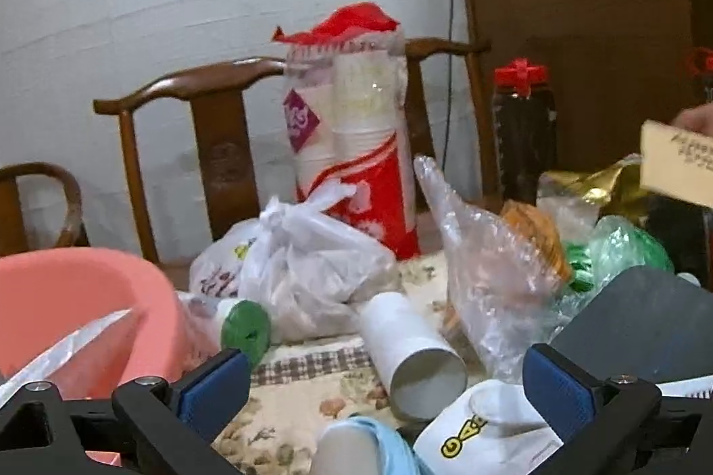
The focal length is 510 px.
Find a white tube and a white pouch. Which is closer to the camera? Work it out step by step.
White tube: at (413, 349), depth ≈ 23.6 cm
White pouch: at (477, 440), depth ≈ 18.0 cm
Compare the depths: 18.0 < 23.6
Answer: white pouch
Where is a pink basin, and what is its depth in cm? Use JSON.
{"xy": [51, 288], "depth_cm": 27.6}
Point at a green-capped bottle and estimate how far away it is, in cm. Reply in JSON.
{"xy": [245, 327], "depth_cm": 31.5}
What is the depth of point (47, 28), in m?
1.022
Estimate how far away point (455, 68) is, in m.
1.361
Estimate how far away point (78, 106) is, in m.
1.106
